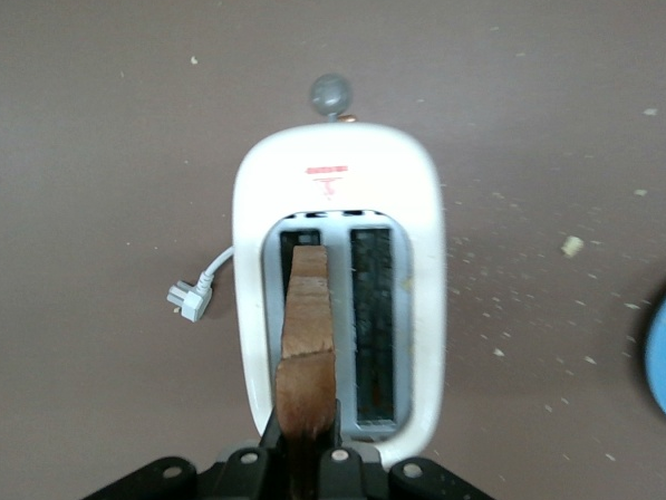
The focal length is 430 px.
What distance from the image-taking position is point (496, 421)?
436mm

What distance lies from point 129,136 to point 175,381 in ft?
0.82

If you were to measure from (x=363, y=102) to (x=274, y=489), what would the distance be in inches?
13.48

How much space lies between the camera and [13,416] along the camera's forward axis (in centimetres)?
47.3

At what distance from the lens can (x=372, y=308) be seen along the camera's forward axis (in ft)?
0.88

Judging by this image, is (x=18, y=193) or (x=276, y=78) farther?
(x=18, y=193)

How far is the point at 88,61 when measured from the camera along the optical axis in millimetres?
405

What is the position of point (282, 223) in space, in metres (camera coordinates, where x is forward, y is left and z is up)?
(0.257, 0.030, 0.015)

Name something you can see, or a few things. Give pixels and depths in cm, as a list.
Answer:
- slice (308,345): 14.7 cm
- grey knob (331,93): 25.9 cm

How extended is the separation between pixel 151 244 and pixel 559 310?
405mm

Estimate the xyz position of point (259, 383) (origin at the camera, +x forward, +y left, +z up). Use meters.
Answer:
(0.270, 0.046, -0.084)

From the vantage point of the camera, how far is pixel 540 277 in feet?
1.34

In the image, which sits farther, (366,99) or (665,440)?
(665,440)

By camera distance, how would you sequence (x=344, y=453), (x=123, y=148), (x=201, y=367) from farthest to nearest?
1. (x=201, y=367)
2. (x=123, y=148)
3. (x=344, y=453)

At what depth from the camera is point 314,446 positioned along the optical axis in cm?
13.1

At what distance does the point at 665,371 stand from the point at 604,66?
0.944ft

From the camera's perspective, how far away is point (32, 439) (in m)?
0.48

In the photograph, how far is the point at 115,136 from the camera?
0.41m
